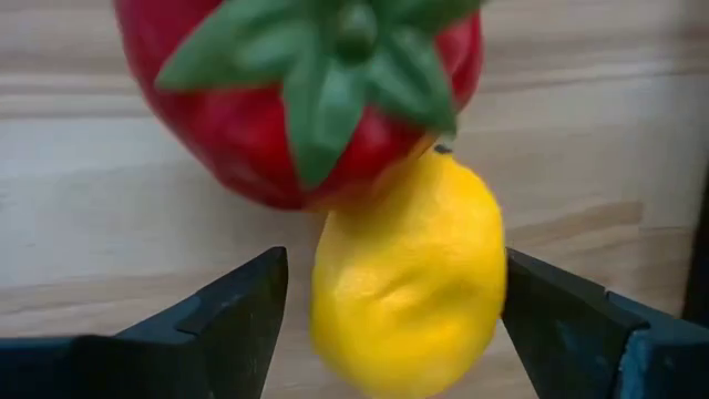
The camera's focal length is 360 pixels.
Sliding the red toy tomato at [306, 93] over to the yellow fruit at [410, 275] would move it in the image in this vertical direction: down.
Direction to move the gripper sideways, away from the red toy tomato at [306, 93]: right.
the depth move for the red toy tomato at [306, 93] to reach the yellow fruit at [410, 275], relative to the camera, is farther
